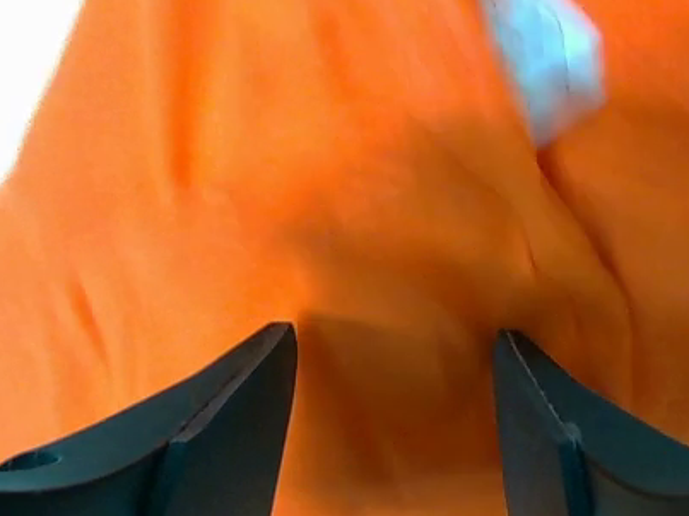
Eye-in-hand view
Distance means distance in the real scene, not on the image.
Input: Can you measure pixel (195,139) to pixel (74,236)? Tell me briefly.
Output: The straight-line distance between pixel (195,139) and pixel (74,236) is 5.1 cm.
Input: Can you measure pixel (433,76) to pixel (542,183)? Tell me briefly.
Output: The straight-line distance between pixel (433,76) and pixel (542,183) is 3.1 cm.
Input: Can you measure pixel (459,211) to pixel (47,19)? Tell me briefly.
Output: The straight-line distance between pixel (459,211) and pixel (47,19) is 12.9 cm.
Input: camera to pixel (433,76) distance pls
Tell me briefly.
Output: The range from the camera to pixel (433,76) is 13.5 cm.
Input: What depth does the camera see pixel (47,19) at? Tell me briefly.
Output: In camera coordinates, pixel (47,19) has a depth of 19.1 cm.
